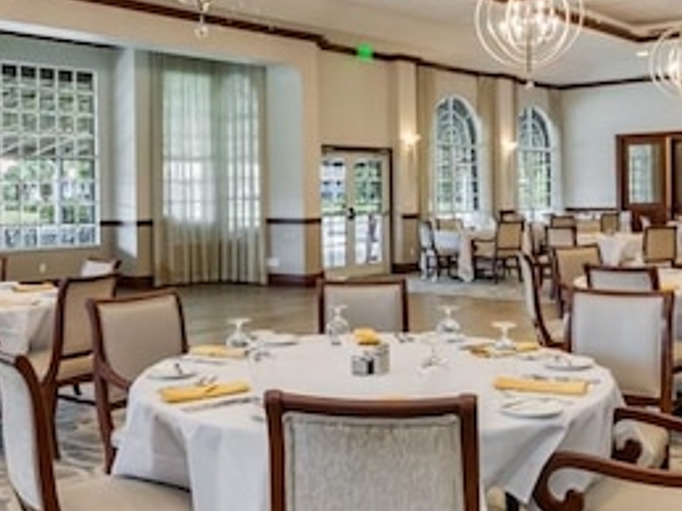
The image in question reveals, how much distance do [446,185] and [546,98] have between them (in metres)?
3.98

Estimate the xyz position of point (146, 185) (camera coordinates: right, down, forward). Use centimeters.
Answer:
(-269, -97, 1233)

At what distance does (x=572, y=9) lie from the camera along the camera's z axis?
11.7 metres

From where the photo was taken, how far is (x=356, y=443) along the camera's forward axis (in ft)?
6.46

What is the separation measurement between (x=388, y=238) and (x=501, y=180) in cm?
315

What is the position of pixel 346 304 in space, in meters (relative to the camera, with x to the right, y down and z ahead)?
(0.02, 0.23, 4.48)

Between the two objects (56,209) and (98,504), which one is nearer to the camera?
(98,504)

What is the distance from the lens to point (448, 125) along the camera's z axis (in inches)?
645

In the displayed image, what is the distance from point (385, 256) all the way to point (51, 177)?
553 centimetres

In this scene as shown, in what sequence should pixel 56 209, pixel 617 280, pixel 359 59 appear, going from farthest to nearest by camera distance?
pixel 359 59 → pixel 56 209 → pixel 617 280

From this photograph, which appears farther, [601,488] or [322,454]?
[601,488]

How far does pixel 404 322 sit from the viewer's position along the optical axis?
4.37m

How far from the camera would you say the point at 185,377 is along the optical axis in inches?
119

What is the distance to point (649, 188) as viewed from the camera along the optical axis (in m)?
17.9

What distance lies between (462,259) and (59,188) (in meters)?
5.80

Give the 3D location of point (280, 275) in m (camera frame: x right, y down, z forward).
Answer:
(-0.89, 0.27, 13.20)

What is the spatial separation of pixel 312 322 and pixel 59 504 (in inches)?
266

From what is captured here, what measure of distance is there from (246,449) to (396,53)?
12.5 meters

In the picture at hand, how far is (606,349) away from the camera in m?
4.10

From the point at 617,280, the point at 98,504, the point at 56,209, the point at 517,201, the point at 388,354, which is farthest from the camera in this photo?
the point at 517,201

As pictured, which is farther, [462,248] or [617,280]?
[462,248]

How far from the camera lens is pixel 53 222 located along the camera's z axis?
11764 millimetres

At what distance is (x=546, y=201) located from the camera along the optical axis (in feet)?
62.3
